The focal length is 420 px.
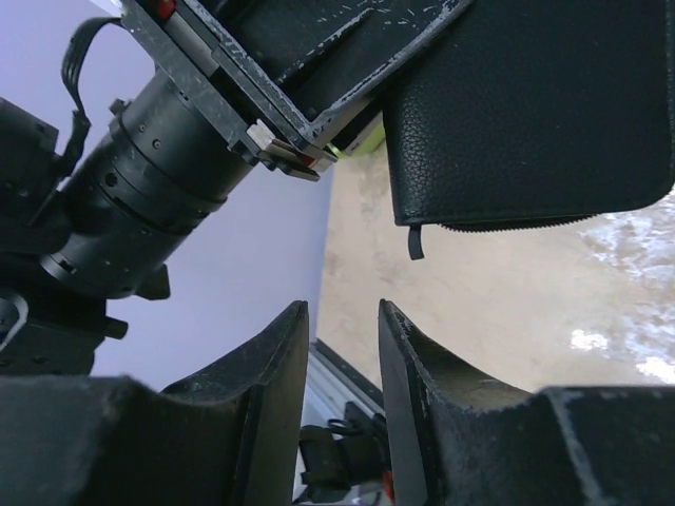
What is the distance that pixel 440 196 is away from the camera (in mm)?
152

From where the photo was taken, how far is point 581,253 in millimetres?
351

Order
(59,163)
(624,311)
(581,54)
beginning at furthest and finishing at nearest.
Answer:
(624,311), (59,163), (581,54)

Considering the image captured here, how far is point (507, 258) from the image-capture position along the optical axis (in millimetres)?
419

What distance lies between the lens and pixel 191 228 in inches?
7.83

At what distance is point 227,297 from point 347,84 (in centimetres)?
63.7

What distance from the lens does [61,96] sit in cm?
57.2

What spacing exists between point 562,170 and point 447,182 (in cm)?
3.8

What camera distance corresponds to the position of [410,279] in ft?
1.823

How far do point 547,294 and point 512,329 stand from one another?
54 millimetres

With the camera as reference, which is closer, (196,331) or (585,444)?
(585,444)

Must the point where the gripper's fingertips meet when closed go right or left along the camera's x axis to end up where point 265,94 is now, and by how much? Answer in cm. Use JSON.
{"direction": "left", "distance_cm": 2.7}

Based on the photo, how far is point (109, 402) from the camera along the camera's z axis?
0.033 meters

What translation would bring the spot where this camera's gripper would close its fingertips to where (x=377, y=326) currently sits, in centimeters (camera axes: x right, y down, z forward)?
(4.8, 8.2, 47.5)

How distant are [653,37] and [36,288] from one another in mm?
262

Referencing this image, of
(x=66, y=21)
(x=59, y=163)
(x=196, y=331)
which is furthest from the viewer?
(x=196, y=331)

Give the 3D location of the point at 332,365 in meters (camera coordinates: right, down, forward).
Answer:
(-0.024, 0.188, 0.740)

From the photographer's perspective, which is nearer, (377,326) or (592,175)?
(592,175)

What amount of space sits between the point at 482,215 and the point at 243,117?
0.307 ft

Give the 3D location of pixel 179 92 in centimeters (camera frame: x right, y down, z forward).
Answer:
(-6.5, -6.5, 16.0)

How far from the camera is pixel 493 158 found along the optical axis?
0.481ft

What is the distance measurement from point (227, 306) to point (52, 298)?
56.1 centimetres

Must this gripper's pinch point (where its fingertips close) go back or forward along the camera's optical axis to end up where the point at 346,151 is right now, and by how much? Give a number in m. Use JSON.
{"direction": "forward", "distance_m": 0.049}

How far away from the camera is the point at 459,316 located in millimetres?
476

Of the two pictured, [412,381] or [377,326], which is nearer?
[412,381]

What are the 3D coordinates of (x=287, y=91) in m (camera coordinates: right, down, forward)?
(-0.022, -0.062, 0.153)

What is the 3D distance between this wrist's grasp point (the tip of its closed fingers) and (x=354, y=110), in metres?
0.075
